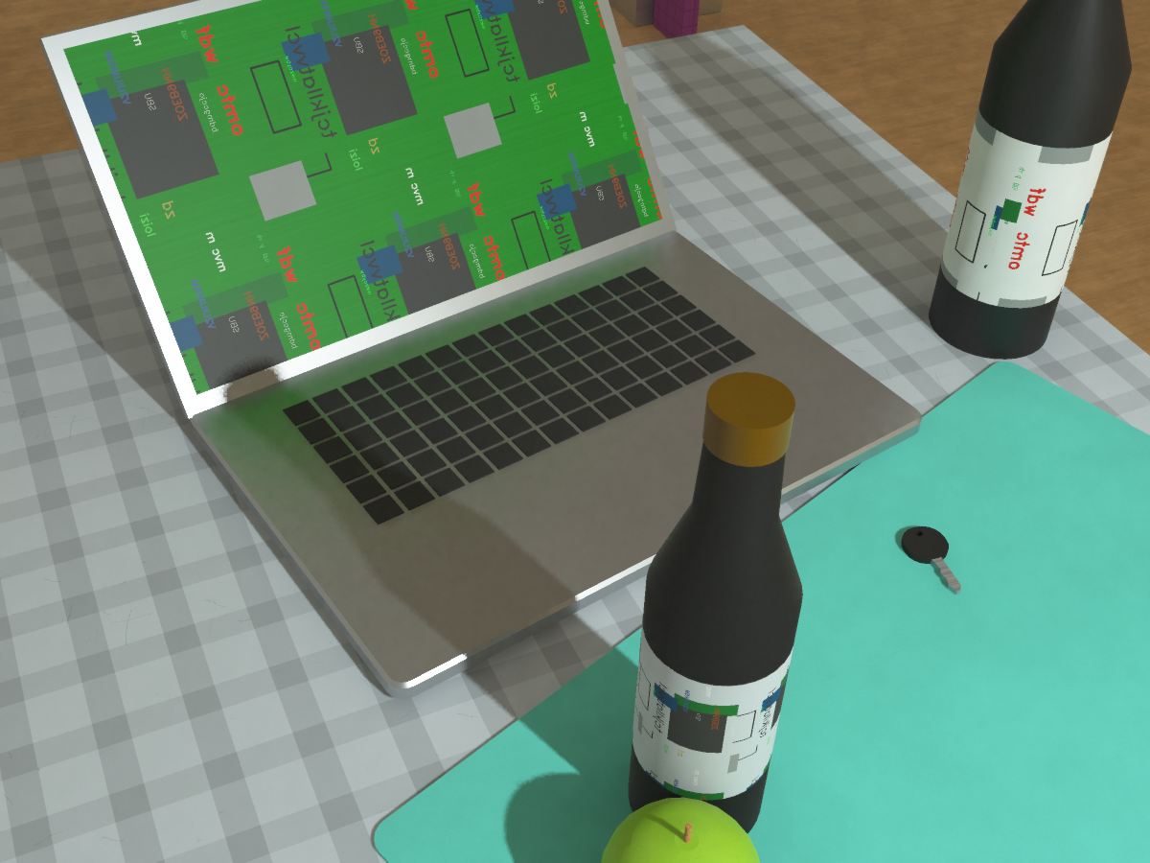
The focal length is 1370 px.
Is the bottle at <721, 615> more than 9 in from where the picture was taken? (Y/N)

Y

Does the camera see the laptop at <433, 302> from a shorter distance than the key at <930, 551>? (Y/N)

N

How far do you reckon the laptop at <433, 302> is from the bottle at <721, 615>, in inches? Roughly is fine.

16

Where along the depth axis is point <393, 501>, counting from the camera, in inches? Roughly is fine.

29

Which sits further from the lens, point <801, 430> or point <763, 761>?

point <801, 430>

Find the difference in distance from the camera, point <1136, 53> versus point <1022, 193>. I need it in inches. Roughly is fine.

94

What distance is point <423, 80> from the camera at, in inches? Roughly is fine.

33

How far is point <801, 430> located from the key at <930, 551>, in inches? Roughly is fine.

4

